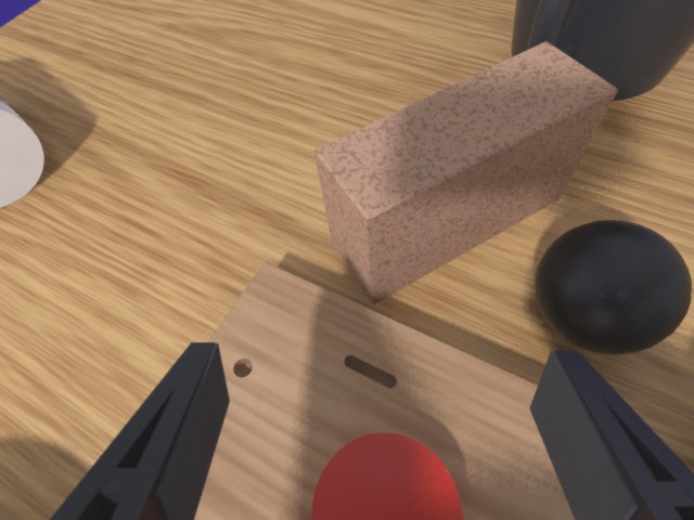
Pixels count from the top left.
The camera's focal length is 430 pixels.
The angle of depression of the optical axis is 59°.
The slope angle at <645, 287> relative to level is 27°.
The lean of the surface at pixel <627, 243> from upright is 80°.
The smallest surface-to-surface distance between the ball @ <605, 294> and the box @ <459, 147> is 2.1 centimetres.
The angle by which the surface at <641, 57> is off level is 83°.
